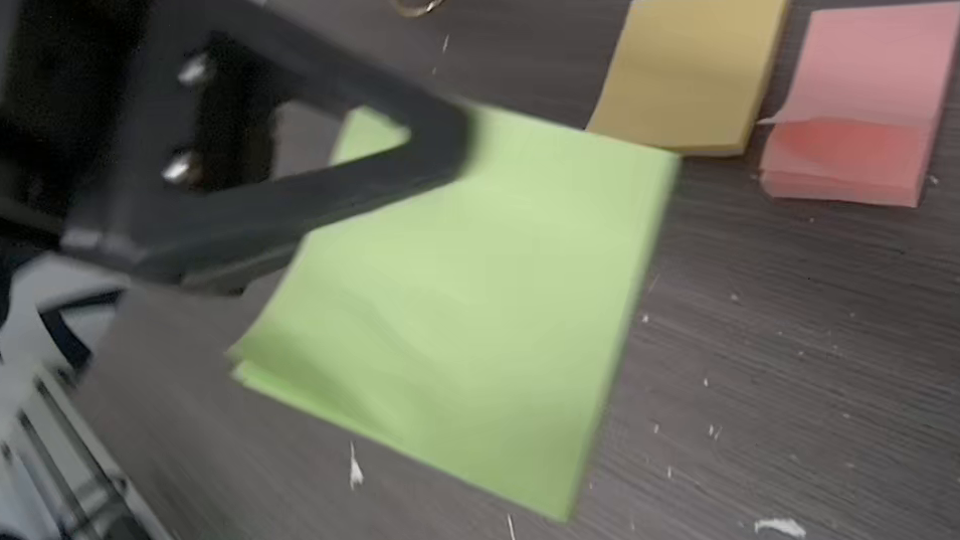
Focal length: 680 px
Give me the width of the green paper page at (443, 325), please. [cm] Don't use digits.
Seven centimetres
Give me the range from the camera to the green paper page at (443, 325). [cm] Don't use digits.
Fourteen centimetres
